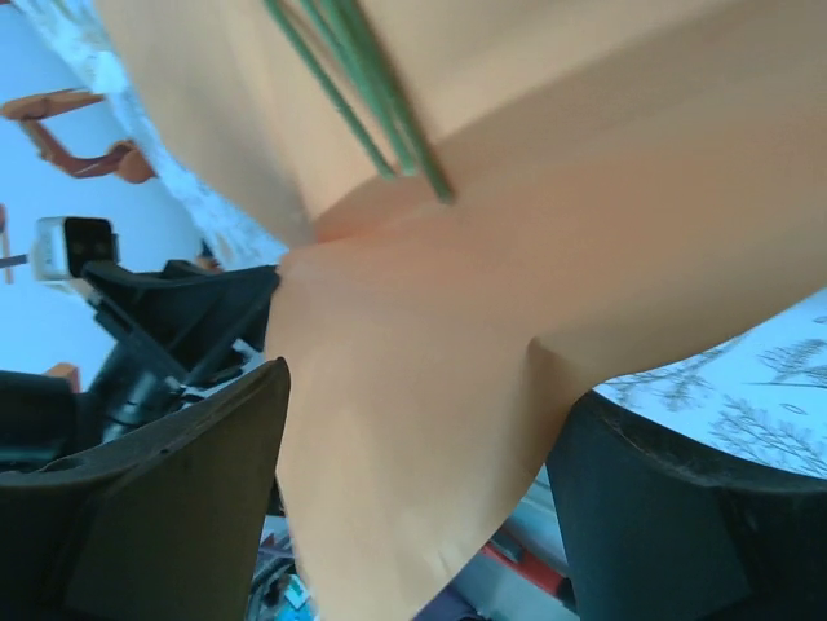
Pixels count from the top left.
the paper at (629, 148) sideways distance from gripper: right: 60 mm
fingertip plane to the paper: 40 mm
